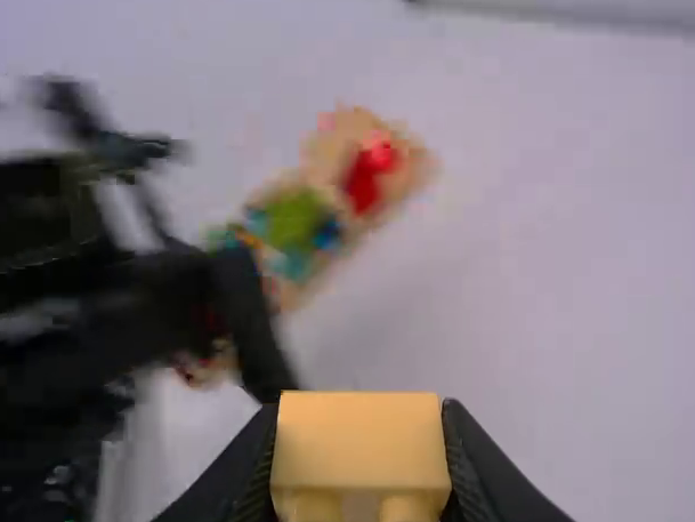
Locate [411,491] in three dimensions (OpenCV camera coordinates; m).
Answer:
(0.011, 0.040, 0.077)

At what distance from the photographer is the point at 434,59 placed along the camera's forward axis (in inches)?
24.38

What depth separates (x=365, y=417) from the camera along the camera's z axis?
0.282ft

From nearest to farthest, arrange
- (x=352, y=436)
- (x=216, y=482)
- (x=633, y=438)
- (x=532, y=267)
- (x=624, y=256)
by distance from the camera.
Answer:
(x=216, y=482) < (x=352, y=436) < (x=633, y=438) < (x=624, y=256) < (x=532, y=267)

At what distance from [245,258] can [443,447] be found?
12.7cm

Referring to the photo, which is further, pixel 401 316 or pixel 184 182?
pixel 184 182

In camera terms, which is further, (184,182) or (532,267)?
(184,182)

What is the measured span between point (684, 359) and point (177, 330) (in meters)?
0.258

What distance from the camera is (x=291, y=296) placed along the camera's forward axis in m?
0.498

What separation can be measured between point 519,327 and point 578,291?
0.045 metres

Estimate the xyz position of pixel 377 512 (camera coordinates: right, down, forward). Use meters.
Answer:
(0.005, 0.045, 0.080)

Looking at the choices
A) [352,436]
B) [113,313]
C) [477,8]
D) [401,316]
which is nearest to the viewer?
[352,436]

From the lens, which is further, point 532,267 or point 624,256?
point 532,267

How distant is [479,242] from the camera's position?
14.76 inches

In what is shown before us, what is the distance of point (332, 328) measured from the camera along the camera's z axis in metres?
0.435

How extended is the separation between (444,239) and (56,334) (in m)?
0.312

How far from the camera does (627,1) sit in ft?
1.365

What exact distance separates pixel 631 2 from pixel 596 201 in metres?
0.231

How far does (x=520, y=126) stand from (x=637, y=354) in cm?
25.4

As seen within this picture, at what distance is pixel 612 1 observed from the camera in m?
0.431

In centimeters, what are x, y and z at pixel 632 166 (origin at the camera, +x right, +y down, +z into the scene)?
(21.0, -7.0, 32.3)

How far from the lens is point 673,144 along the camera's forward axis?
1.021 ft

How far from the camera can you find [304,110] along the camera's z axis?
77.8 centimetres
